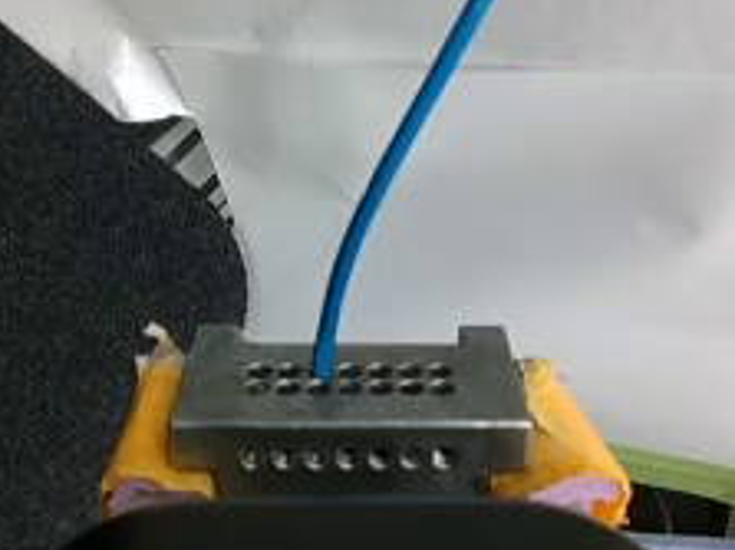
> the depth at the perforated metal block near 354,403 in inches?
roughly 4.6in
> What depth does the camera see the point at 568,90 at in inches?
roughly 13.8in
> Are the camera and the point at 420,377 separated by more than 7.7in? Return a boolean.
false
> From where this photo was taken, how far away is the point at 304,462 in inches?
roughly 4.6in
